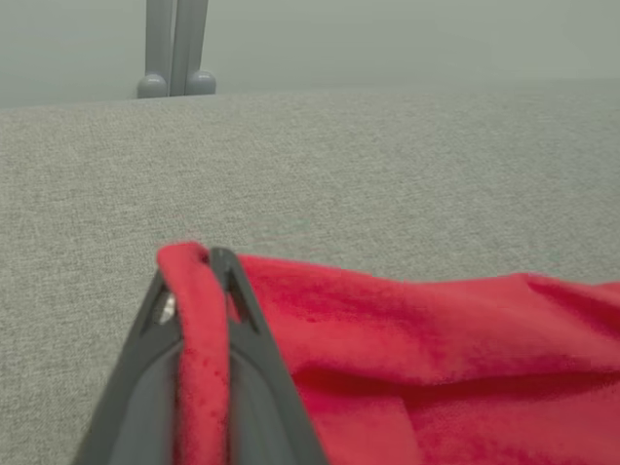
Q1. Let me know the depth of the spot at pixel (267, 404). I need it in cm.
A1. 6.8

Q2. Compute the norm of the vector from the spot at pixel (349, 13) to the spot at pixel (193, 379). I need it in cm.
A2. 69.3

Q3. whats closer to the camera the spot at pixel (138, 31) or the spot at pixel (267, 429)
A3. spot at pixel (267, 429)

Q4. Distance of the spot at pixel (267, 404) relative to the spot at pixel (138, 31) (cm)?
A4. 59.1

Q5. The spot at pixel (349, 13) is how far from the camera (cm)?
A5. 68.1

